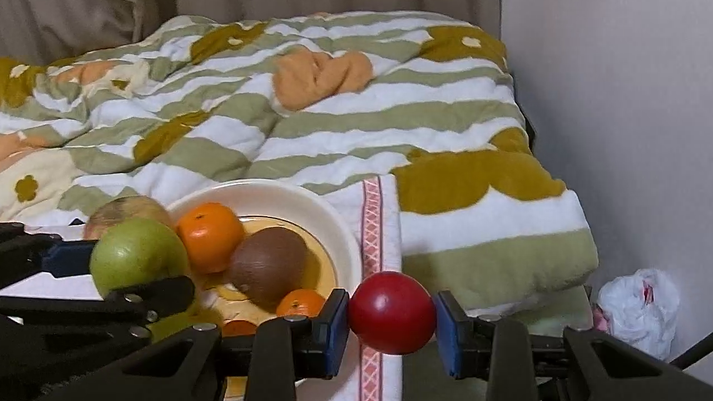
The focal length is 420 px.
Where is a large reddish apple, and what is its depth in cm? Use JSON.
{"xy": [390, 310], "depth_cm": 12.8}
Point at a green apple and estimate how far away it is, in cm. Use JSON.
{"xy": [140, 249], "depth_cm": 16.9}
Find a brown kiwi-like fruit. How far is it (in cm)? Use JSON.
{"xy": [267, 267], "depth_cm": 26.9}
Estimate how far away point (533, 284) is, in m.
0.451
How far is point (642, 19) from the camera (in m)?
0.534
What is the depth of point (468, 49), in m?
0.951
